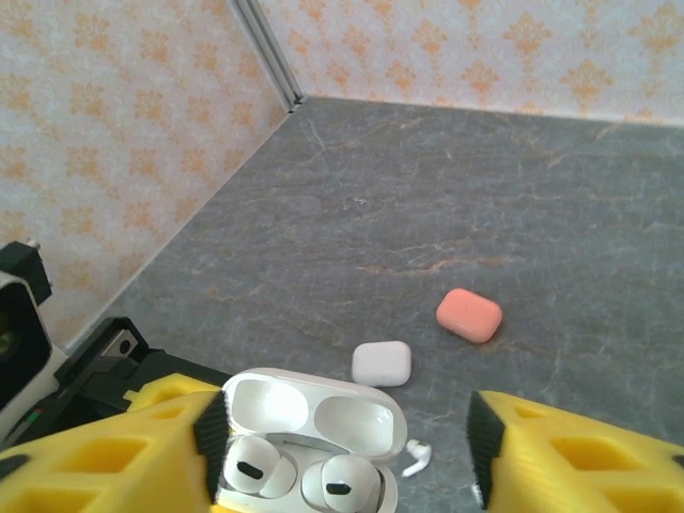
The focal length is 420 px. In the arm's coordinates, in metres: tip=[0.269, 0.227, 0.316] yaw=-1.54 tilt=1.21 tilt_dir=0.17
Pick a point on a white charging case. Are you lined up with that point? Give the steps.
White charging case: pixel (314, 417)
Going straight down, the gripper lands at: (401, 465)
Gap right in the image ~ -0.023 m
Gap up in the image ~ 0.012 m
Image right, in the arm's axes = (cos(yaw), sin(yaw)) = (cos(-1.54), sin(-1.54)) = (0.031, -1.000)
Image up, in the arm's axes = (-sin(yaw), cos(yaw)) = (1.000, 0.031)
Move = gap right * image right + gap up * image up = -0.023 * (0.031, -1.000) + 0.012 * (1.000, 0.031) = (0.011, 0.023) m
New position = tip + move = (0.269, 0.227) + (0.011, 0.023) = (0.280, 0.250) m
Length of the move = sqrt(0.011**2 + 0.023**2) = 0.025 m
Lined up (within 0.02 m)? 0.025 >= 0.02, so no
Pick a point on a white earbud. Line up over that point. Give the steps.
White earbud: pixel (419, 449)
Going straight down, the gripper lands at: (401, 465)
Gap right in the image ~ -0.041 m (measured parallel to the ground, though from here the point appears right of the landing spot)
Gap up in the image ~ 0.076 m
Image right, in the arm's axes = (cos(yaw), sin(yaw)) = (cos(-1.54), sin(-1.54)) = (0.031, -1.000)
Image up, in the arm's axes = (-sin(yaw), cos(yaw)) = (1.000, 0.031)
Move = gap right * image right + gap up * image up = -0.041 * (0.031, -1.000) + 0.076 * (1.000, 0.031) = (0.075, 0.043) m
New position = tip + move = (0.269, 0.227) + (0.075, 0.043) = (0.344, 0.270) m
Length of the move = sqrt(0.075**2 + 0.043**2) = 0.086 m
Lined up before moving (within 0.02 m)? 0.086 >= 0.02, so no
